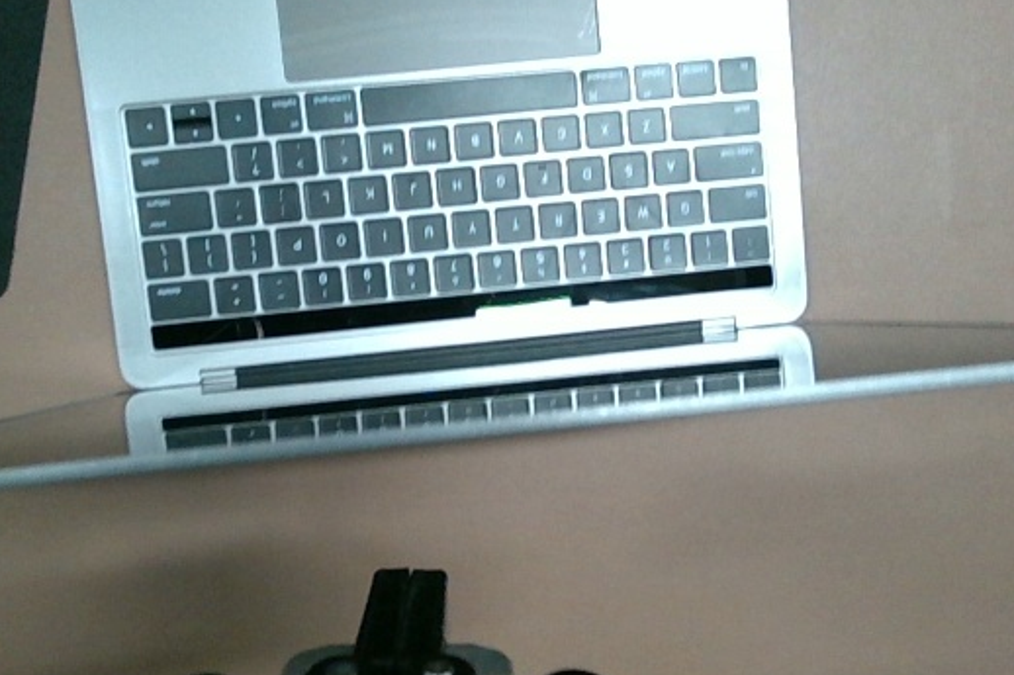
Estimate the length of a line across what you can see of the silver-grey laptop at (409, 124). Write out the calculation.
Real size: about 30.1 cm
Edge pixels: (93, 146), (792, 99)
Size in pixels = sqrt((792 - 93)^2 + (146 - 99)^2) = 701 px
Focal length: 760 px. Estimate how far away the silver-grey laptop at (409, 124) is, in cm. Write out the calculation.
Depth = focal length * real size / size in pixels = 760 * 30.1 / 701 = 32.6 cm
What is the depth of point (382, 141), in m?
0.321
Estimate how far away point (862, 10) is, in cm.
33.5
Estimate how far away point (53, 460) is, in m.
0.329
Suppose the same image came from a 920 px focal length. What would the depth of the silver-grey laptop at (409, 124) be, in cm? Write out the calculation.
Depth = focal length * real size / size in pixels = 920 * 30.1 / 701 = 39.5 cm
